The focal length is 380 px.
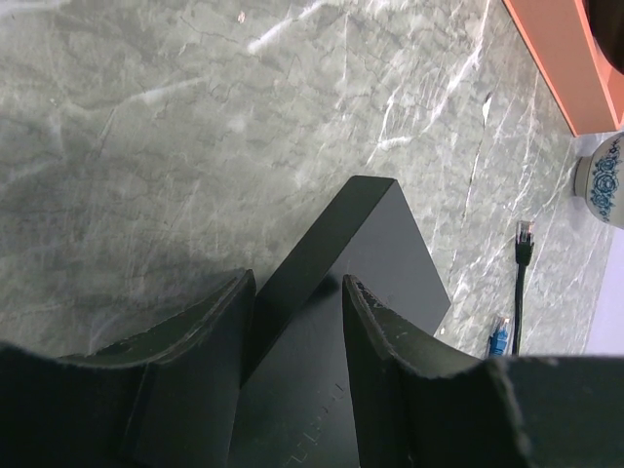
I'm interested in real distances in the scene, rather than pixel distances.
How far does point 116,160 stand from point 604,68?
0.478 metres

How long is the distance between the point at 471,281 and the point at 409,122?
0.149m

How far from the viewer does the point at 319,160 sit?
0.554ft

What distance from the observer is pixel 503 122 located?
0.289 meters

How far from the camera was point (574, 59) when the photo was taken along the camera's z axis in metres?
0.300

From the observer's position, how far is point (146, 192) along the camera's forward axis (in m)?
0.121

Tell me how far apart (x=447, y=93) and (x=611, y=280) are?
704mm

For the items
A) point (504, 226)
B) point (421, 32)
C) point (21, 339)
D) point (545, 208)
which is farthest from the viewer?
point (545, 208)

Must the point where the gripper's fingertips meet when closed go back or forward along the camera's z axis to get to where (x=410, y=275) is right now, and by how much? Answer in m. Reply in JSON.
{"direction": "forward", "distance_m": 0.039}

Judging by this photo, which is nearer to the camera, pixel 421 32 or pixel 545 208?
pixel 421 32

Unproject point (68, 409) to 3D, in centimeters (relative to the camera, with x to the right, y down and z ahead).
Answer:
(-2.8, 2.0, 4.4)

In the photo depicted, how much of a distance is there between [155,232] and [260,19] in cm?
8.5

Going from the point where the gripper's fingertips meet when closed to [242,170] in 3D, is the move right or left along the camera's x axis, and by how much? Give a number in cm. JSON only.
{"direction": "left", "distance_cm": 2.0}

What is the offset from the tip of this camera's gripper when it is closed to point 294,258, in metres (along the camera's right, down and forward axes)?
(-0.001, -0.008, 0.013)

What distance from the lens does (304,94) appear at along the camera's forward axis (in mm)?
157

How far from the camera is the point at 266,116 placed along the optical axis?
0.482 ft

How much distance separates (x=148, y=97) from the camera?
11.7 cm

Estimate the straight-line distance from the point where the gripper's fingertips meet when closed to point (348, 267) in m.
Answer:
0.023

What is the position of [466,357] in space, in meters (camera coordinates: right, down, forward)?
(0.030, 0.024, 0.074)

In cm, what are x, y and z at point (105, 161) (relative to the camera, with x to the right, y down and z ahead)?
(-6.1, -2.2, 11.2)

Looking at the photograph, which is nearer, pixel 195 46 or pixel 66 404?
pixel 66 404

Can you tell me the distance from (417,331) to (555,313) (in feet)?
1.645

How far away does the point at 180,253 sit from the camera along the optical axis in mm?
133

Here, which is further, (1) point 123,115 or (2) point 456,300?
(2) point 456,300

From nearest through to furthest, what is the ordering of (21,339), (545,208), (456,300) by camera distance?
(21,339)
(456,300)
(545,208)

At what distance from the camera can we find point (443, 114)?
0.230 metres

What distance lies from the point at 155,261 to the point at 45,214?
0.114ft
